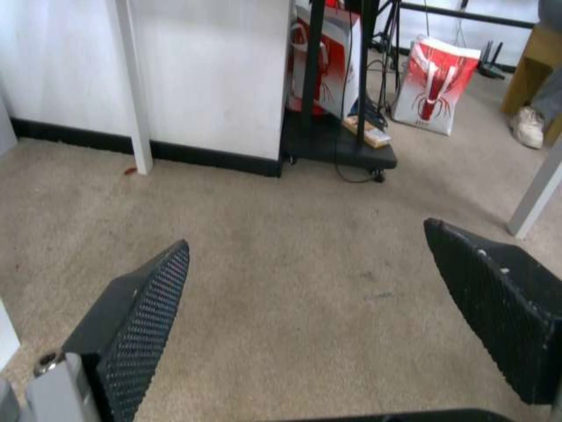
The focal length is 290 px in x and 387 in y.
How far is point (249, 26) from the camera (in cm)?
78.6
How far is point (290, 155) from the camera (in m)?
1.053
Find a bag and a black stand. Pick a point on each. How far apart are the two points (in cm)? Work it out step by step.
Bag: pixel (439, 69), depth: about 131.5 cm
Black stand: pixel (309, 138), depth: about 104.2 cm
Difference in the image plane: about 70.2 cm
Depth difference = 131.5 - 104.2 = 27.3 cm
Distance = sqrt(difference in the image plane^2 + depth difference^2) = sqrt(70.2^2 + 27.3^2) = 75.3 cm
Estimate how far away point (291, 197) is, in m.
0.921
